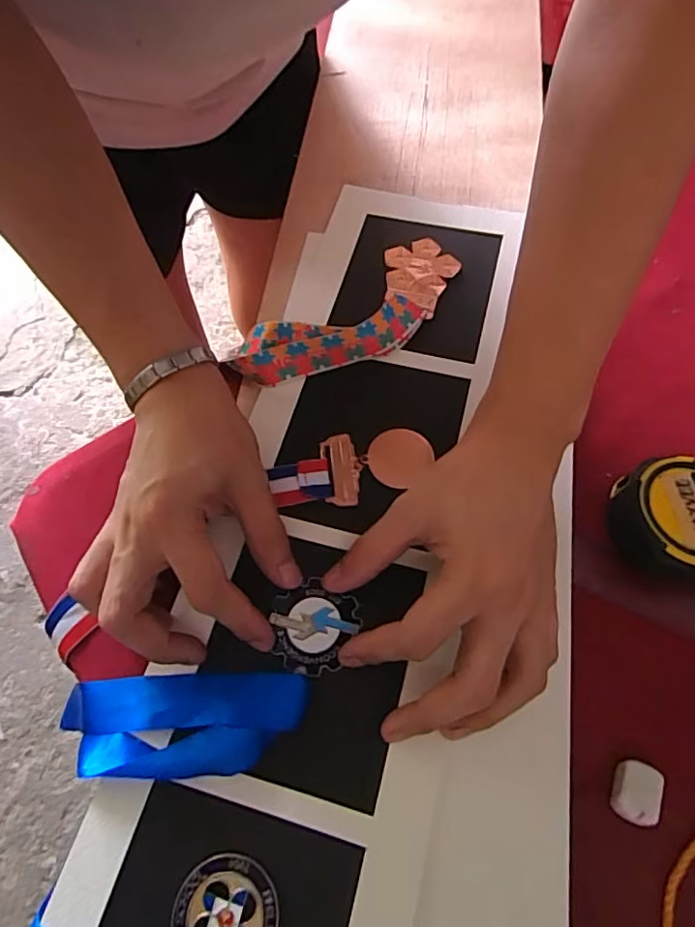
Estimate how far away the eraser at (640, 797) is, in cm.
25.7
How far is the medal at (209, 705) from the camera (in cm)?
27.7
